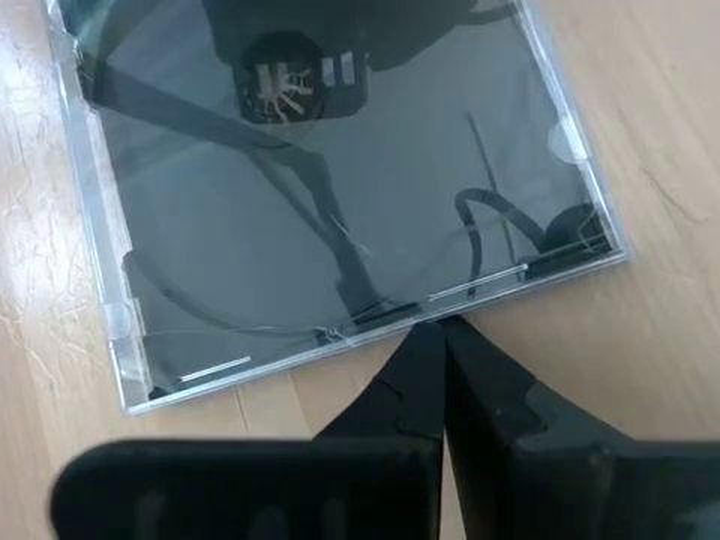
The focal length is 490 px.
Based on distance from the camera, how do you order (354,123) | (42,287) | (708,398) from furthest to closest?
(42,287), (354,123), (708,398)

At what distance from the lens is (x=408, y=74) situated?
0.109 metres

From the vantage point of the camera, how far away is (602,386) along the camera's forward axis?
0.085 meters

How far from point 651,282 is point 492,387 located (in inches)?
1.51

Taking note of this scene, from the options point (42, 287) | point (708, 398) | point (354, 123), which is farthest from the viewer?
point (42, 287)

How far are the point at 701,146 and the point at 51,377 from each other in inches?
6.75

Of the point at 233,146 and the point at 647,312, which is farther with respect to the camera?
the point at 233,146

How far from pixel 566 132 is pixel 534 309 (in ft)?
0.118

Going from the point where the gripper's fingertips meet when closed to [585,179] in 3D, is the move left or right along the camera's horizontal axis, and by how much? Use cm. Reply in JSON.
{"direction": "right", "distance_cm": 2.6}

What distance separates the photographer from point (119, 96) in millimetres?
139

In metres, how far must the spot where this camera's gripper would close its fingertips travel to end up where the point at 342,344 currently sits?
0.023

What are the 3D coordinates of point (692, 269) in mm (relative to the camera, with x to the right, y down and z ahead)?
(59, 0, 81)

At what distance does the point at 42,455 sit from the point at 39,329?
0.119ft

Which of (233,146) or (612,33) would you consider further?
(233,146)

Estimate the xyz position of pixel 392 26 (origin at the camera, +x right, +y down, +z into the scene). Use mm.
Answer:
(8, -56, 111)

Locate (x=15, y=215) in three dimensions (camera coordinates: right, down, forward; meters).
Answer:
(-0.106, -0.017, 0.156)

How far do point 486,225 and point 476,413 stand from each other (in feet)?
0.142

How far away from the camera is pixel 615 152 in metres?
0.087

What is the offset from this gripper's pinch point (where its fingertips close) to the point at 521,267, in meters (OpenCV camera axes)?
(0.014, -0.018, -0.013)

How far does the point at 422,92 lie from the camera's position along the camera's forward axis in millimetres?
107

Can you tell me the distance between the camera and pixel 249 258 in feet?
0.396

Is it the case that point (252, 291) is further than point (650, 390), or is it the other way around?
point (252, 291)

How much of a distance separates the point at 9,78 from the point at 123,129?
5.7 centimetres

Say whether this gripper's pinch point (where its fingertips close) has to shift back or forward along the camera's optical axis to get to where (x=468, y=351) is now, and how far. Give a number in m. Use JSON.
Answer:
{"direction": "back", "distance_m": 0.024}

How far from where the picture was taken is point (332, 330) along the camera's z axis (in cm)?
11.2

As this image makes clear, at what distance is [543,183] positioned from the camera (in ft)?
0.313

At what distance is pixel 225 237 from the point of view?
124 millimetres
